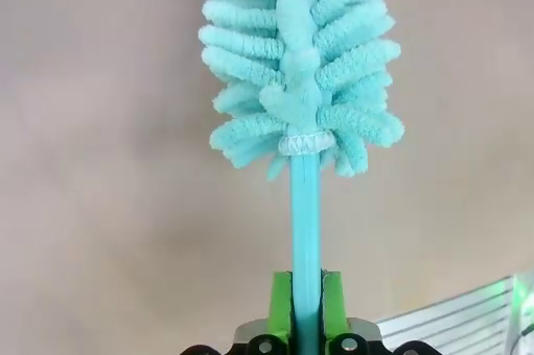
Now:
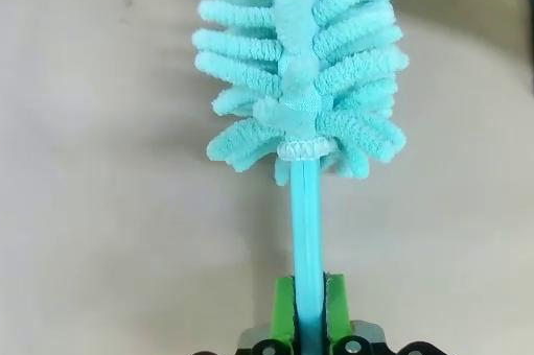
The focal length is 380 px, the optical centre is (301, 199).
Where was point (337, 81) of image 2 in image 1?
moved
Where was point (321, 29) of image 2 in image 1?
moved
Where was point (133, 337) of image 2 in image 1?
[89, 75]
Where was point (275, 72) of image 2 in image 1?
moved
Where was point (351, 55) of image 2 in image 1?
moved
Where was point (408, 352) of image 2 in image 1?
on the gripper
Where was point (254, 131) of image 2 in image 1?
moved
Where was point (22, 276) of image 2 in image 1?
[13, 64]
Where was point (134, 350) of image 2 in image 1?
[91, 84]
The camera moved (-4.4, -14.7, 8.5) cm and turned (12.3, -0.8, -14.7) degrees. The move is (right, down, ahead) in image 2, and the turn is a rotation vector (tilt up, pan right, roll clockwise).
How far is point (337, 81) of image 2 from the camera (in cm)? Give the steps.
Same point in image 1: it moved, so can't triangulate
Depth ≈ 11.2 cm
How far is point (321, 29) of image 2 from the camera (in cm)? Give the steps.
Same point in image 1: it moved, so can't triangulate
Depth ≈ 11.2 cm
